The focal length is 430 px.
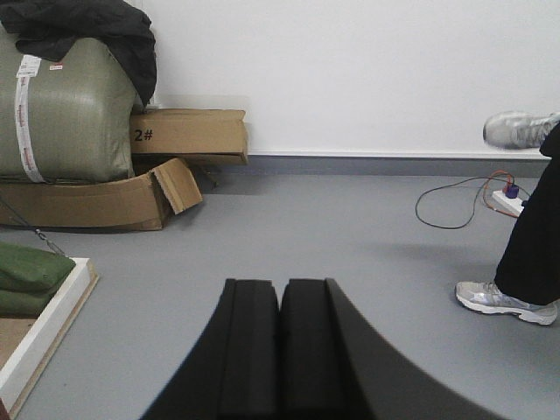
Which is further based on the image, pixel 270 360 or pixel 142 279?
pixel 142 279

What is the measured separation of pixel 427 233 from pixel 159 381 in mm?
1180

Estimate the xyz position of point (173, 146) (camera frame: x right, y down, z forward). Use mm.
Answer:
(-462, -217, 1897)

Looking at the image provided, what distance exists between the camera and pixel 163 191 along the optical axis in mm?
1828

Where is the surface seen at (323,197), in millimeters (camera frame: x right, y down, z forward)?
(211, 7, 2074)

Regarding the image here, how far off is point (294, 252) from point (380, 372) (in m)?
1.615

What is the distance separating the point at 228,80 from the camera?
205.0 centimetres

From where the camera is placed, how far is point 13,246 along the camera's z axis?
4.595 feet

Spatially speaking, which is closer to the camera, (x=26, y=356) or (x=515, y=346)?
(x=26, y=356)

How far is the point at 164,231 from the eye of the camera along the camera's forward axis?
182.7 centimetres

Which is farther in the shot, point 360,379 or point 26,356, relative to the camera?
point 26,356

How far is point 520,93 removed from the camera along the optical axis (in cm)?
199.9

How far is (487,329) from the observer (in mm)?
1336

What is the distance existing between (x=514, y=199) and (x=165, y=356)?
164.9 cm

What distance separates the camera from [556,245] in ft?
3.929

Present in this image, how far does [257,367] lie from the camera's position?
88mm

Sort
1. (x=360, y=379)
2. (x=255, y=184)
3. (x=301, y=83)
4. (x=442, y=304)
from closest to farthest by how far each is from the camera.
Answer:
(x=360, y=379), (x=442, y=304), (x=301, y=83), (x=255, y=184)

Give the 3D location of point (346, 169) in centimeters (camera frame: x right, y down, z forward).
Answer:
(35.5, -14.0, 226.7)

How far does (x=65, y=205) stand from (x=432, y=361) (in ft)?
4.700

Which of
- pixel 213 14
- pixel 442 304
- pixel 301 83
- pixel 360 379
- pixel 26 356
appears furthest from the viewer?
pixel 301 83

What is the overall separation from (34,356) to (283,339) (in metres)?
1.331

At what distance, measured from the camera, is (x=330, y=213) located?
193.9cm

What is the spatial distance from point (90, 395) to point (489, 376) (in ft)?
3.499
